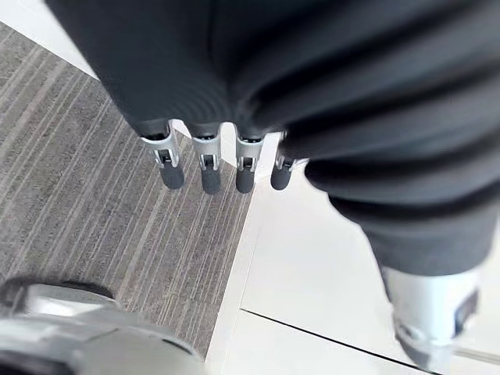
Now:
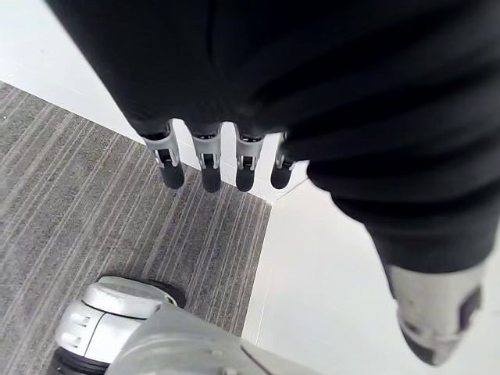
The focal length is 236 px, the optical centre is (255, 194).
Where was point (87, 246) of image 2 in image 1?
[88, 207]
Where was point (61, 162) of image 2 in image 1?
[54, 117]
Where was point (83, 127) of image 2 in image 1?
[77, 79]
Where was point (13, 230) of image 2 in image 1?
[8, 187]
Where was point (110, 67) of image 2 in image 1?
on the gripper
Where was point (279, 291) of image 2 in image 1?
[262, 257]
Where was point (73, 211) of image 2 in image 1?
[71, 171]
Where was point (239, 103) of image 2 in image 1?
on the gripper
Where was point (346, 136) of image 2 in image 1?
on the gripper
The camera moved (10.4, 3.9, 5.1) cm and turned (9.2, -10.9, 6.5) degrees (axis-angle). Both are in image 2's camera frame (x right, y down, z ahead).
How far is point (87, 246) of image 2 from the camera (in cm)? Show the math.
Same point in image 1: (88, 207)
Lens distortion: small
Without the rotation = (88, 207) rotated by (-9.2, 10.9, -6.5) degrees = (149, 257)
Disparity in x = 149 - 87 = 62 px
Pixels from centre = 149 - 255 = -106 px
Depth = (focal length * move right - pixels from centre * move ahead) / disparity = (236 * 10.4 - (-106) * 5.1) / 62 = (2454.4 - (-540.6)) / 62 = 2995 / 62 = 48.3 cm
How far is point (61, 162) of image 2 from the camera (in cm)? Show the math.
Same point in image 1: (54, 117)
Lens distortion: small
Without the rotation = (54, 117) rotated by (-9.2, 10.9, -6.5) degrees = (122, 181)
Disparity in x = 122 - 61 = 61 px
Pixels from centre = 122 - 255 = -133 px
Depth = (focal length * move right - pixels from centre * move ahead) / disparity = (236 * 10.4 - (-133) * 5.1) / 61 = (2454.4 - (-678.3)) / 61 = 3132.7 / 61 = 51.4 cm
